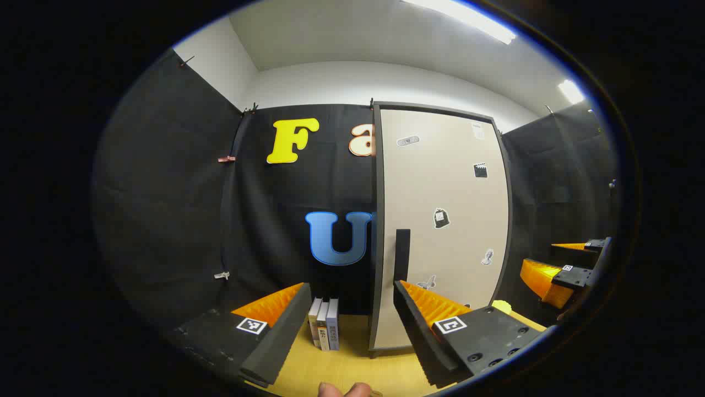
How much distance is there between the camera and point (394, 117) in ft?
1.29

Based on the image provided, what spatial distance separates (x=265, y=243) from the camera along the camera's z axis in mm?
784

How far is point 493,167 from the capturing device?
1.156 ft

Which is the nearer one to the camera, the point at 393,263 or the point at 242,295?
the point at 393,263

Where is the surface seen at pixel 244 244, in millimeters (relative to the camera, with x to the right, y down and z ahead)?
(-559, 256, 770)

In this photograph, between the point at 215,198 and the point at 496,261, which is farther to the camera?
the point at 215,198

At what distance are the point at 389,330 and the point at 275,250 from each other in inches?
26.06

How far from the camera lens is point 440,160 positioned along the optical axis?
0.36 meters

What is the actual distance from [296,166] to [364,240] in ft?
1.74

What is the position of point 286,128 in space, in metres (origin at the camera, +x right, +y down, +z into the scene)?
(-0.378, -0.475, 0.880)

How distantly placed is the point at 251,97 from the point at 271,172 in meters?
0.80

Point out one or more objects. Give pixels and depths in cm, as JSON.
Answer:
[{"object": "cabinet door", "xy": [441, 221], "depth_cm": 35.1}]

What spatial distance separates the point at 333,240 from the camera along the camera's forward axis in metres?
0.79

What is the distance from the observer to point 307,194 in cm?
82.2

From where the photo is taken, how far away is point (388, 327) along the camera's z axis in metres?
0.33

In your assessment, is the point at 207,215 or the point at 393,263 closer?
the point at 393,263

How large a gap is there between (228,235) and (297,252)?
0.39 m

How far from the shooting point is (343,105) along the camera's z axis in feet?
3.13
